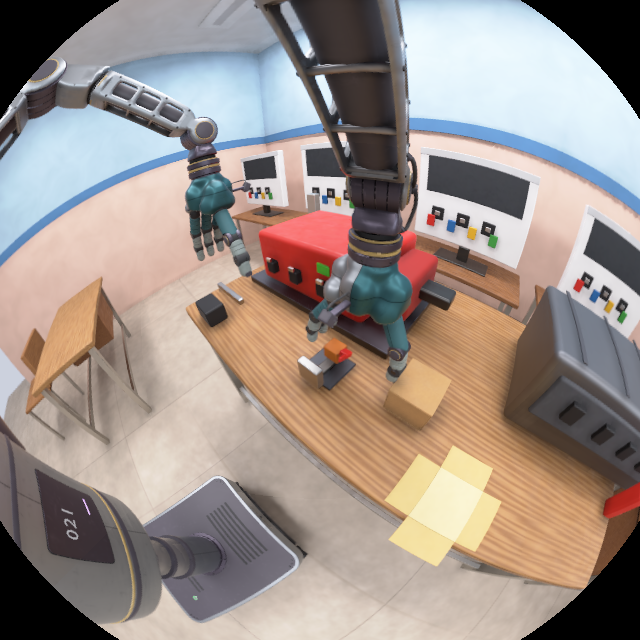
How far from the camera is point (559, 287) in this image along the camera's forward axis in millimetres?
843

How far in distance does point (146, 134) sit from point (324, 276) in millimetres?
2981

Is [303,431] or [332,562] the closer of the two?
[303,431]

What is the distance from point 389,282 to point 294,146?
306.9 centimetres

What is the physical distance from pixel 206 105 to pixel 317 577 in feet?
14.353

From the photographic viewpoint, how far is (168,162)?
6.115 ft

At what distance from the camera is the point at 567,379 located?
0.251 metres

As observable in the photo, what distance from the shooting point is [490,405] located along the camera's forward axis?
0.463 meters

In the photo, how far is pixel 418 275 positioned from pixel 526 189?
1.091 m

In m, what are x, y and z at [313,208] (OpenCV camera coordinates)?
(-0.034, -0.582, 1.091)

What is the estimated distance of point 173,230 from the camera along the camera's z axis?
7.813 feet

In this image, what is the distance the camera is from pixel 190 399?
53.47 inches

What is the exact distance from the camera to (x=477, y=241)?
1.166 meters

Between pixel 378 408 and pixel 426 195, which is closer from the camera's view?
pixel 378 408

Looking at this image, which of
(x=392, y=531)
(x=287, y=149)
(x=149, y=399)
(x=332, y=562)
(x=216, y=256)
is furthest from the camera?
(x=216, y=256)

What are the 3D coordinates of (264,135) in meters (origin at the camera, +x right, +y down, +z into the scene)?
(-0.833, -2.771, 2.560)

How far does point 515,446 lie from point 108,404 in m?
2.503

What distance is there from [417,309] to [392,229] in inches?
20.53

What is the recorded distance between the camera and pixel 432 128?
1.275 meters

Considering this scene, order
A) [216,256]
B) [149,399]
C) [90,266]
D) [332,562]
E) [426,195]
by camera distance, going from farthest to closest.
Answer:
[216,256] → [90,266] → [149,399] → [426,195] → [332,562]

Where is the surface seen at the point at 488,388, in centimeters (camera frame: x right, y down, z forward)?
(47.8, 19.4, 50.2)

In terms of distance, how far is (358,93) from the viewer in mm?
104
